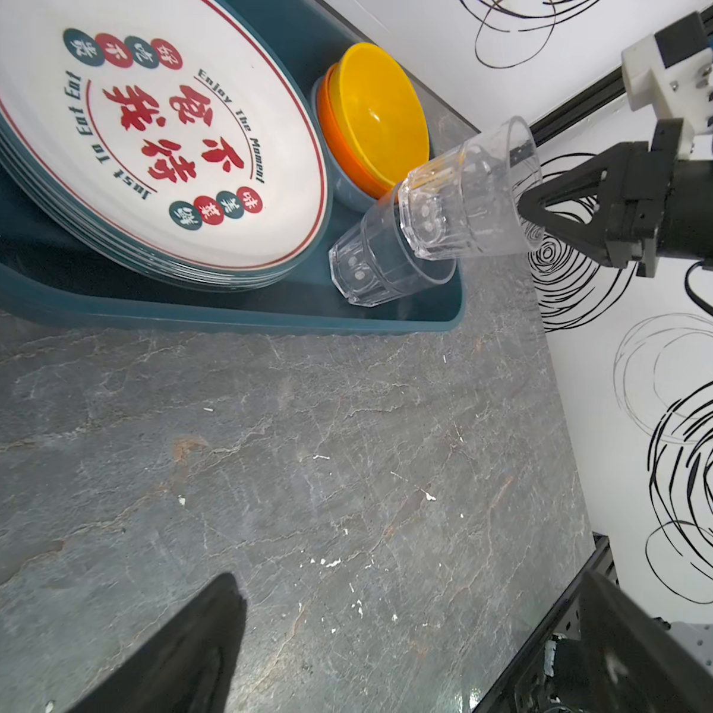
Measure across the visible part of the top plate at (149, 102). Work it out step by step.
Real size ≈ 18.6 cm
Opposite edges: (16, 136), (316, 136)
Apparent size = 316 − 16 = 300 px
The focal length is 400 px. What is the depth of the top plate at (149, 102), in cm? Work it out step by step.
Depth = focal length × real size / apparent size = 400 × 18.6 / 300 = 24.8 cm
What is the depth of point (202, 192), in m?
0.256
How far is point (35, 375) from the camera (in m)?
0.199
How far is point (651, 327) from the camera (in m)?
0.683
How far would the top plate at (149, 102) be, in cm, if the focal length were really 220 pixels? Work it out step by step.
Depth = focal length × real size / apparent size = 220 × 18.6 / 300 = 13.6 cm
